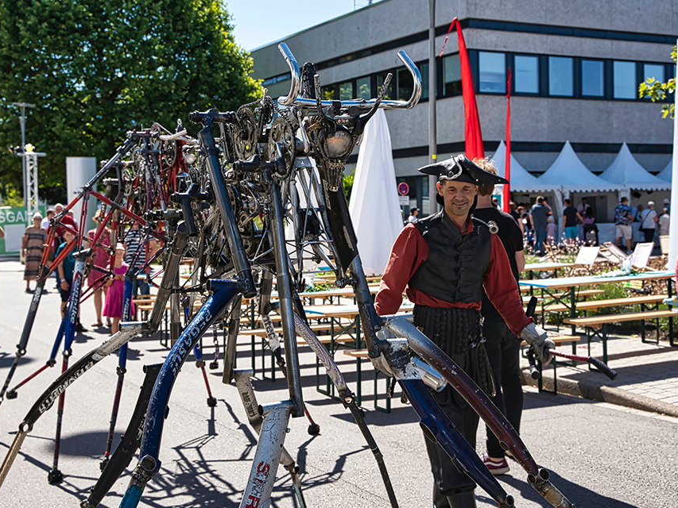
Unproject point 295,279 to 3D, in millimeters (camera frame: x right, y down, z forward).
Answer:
(-176, 104, 2970)

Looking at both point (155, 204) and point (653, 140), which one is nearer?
point (155, 204)

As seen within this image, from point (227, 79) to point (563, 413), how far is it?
91.2 feet

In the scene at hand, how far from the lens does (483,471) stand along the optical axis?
223cm

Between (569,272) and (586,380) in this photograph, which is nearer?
(586,380)

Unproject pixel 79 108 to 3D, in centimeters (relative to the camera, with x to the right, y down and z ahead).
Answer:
(-1053, -591, 2995)

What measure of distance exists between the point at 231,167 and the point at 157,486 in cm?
287

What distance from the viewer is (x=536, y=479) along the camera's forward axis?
8.13 feet

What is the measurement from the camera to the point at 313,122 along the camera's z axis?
2743mm

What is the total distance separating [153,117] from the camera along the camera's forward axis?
98.1 feet

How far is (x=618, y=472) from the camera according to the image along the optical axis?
5.11 meters

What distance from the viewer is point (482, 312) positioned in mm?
4833

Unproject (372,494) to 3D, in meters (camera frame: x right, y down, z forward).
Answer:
(0.21, 1.55, 4.74)

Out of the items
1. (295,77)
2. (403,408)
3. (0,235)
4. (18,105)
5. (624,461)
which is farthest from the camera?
(18,105)

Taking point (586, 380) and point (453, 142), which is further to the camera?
point (453, 142)

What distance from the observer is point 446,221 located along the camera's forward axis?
12.6 ft

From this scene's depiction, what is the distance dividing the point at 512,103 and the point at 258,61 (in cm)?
1816

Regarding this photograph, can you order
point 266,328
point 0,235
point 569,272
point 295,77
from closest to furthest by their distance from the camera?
point 295,77, point 266,328, point 0,235, point 569,272

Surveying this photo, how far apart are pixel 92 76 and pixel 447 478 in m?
29.2

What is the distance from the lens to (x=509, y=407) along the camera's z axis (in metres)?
5.08

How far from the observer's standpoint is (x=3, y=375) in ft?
29.2

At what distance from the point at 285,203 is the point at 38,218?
47.1 feet

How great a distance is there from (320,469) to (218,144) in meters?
2.89
